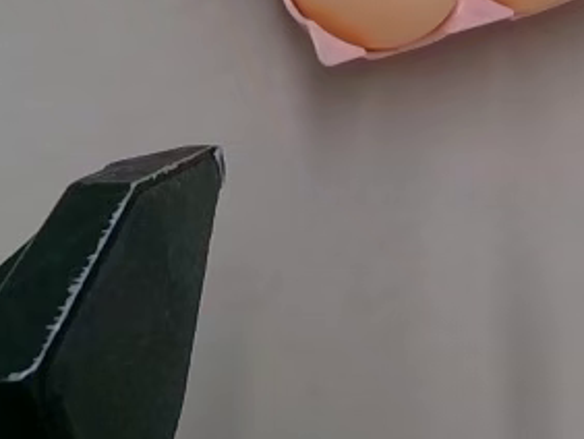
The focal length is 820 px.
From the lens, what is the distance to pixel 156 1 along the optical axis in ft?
0.715

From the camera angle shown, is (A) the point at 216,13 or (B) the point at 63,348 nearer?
(B) the point at 63,348

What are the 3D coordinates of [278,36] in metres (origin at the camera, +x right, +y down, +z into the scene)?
(-0.003, -0.050, 0.224)

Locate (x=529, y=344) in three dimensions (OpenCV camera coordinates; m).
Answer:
(0.063, 0.033, 0.215)

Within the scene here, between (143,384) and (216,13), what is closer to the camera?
(143,384)

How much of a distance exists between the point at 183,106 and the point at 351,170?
0.150 feet

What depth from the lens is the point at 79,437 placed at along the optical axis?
0.219 ft

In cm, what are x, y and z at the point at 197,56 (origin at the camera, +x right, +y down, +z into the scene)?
(-2.4, -4.3, 21.6)

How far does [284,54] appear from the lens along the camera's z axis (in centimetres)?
22.3

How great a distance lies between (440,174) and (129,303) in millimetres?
158

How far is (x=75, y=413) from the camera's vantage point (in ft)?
0.217

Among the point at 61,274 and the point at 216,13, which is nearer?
the point at 61,274

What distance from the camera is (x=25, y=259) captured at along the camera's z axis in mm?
71

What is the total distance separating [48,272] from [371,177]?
0.154 meters

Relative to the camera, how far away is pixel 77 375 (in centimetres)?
6.6

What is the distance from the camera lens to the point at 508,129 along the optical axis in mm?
231

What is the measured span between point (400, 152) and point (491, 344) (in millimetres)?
56

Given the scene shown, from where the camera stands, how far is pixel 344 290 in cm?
20.7

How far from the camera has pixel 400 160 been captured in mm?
221

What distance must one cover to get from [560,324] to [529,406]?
0.024 metres
